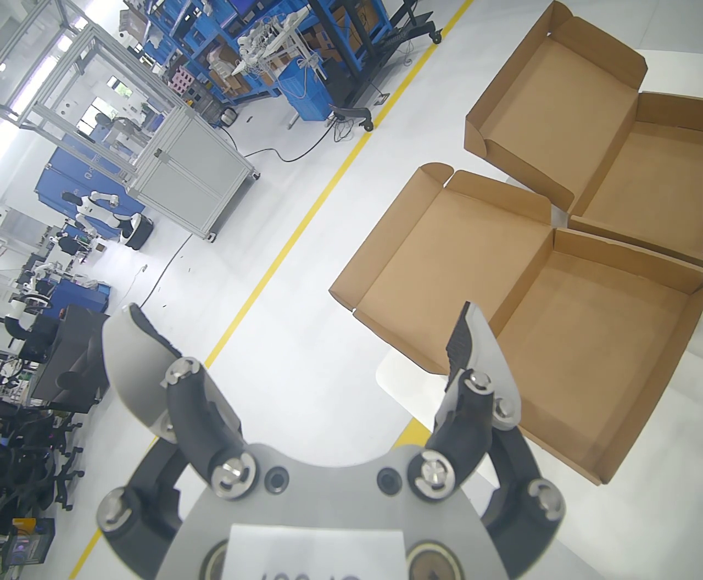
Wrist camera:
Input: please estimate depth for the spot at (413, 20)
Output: 2006 mm
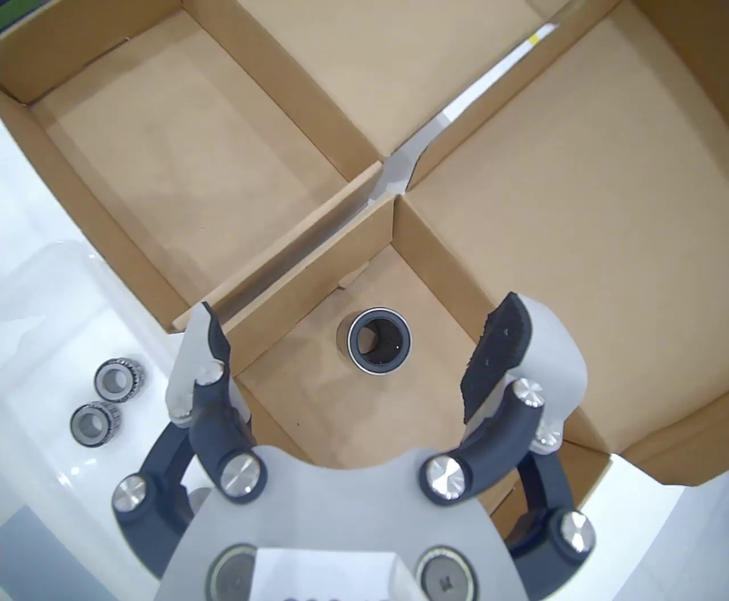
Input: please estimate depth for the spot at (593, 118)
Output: 171 mm
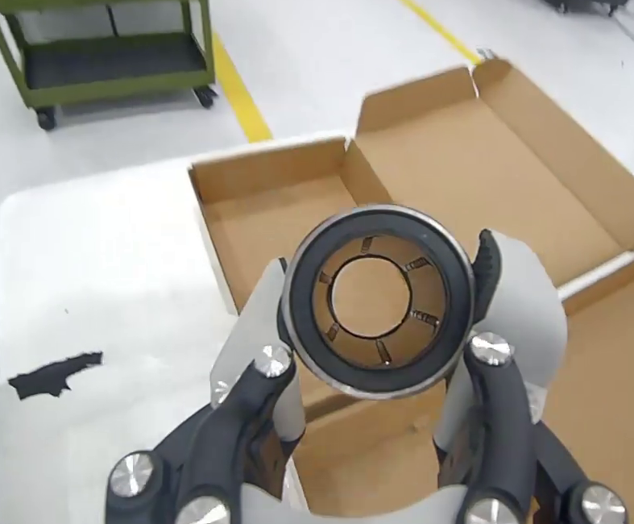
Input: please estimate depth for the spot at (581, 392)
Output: 305 mm
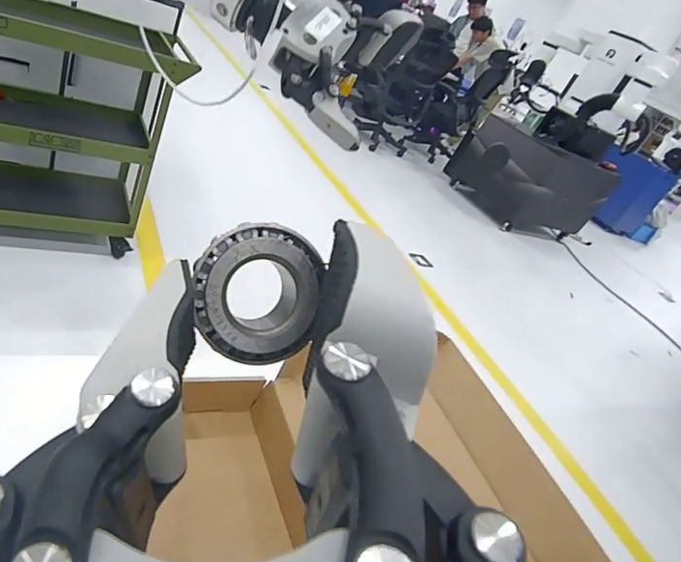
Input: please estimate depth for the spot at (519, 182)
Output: 3408 mm
